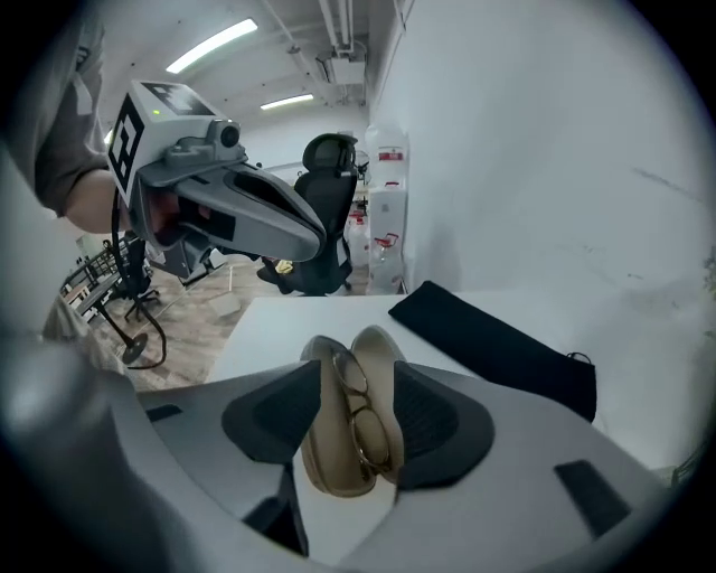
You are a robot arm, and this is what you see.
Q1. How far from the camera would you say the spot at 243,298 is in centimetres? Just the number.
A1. 161.4

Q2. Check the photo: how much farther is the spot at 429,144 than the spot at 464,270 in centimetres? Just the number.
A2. 13.6

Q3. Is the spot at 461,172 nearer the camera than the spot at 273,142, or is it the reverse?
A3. spot at 461,172

